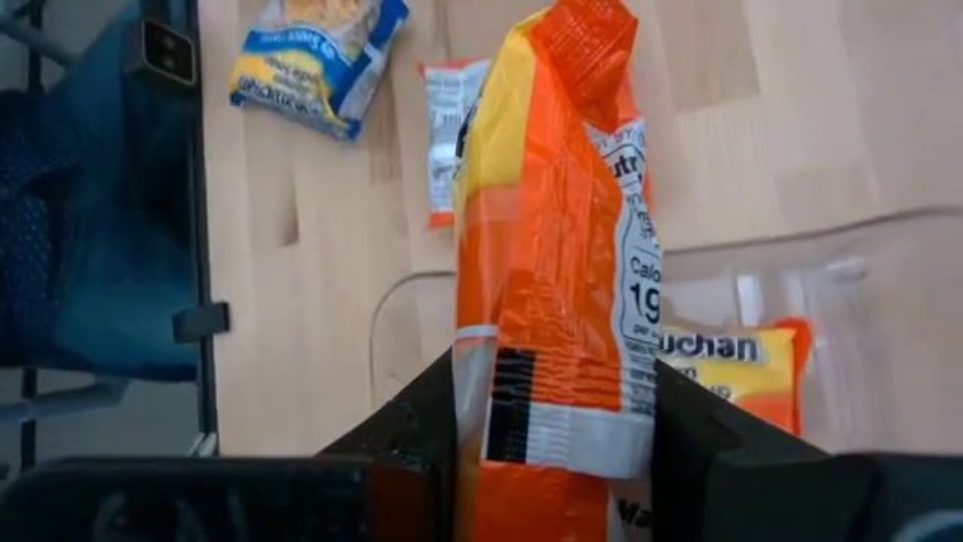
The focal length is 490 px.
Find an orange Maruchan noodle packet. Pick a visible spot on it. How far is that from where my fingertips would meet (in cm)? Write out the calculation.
Where the fingertips would meet: at (531, 356), depth ~ 10.9 cm
Orange Maruchan noodle packet: at (560, 256), depth ~ 7.0 cm
Ahead = object depth - fingertip depth = 7.0 - 10.9 = -3.9 cm
Right of the fingertips ~ 0.0 cm
Down from the fingertips ~ -2.1 cm
Distance = sqrt(ahead**2 + right**2 + down**2) = sqrt((-3.9)**2 + 0.0**2 + (-2.1)**2) = 4.4 cm
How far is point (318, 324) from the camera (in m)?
0.362
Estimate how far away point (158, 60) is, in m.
0.380
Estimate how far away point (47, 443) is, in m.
1.585
